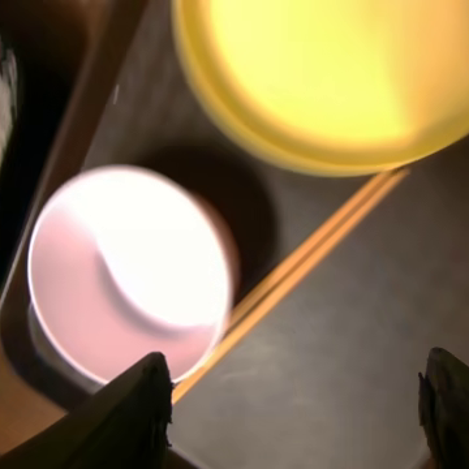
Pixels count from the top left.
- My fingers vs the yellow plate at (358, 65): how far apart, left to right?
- 0.036 meters to the right, more or less.
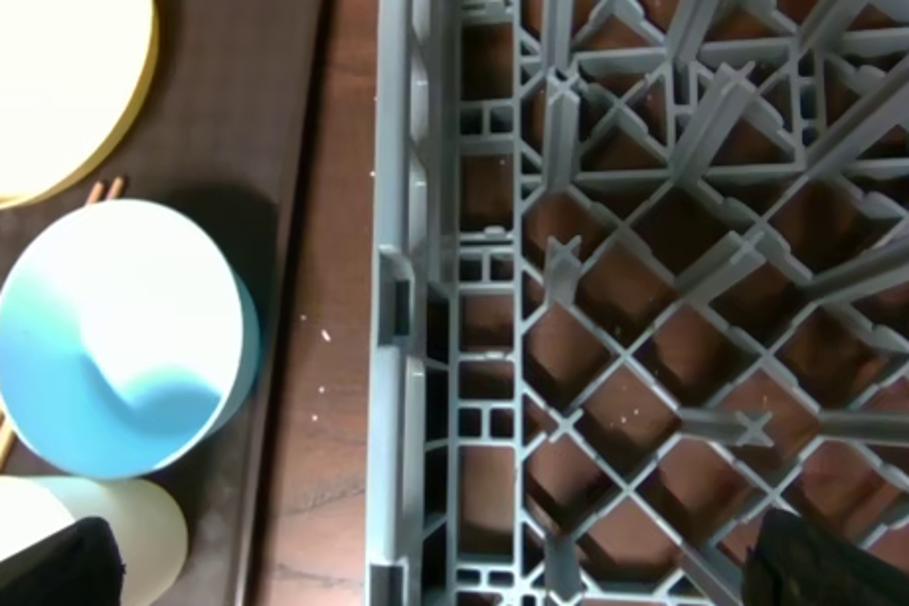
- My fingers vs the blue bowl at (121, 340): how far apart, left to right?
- 0.151 meters to the left, more or less.
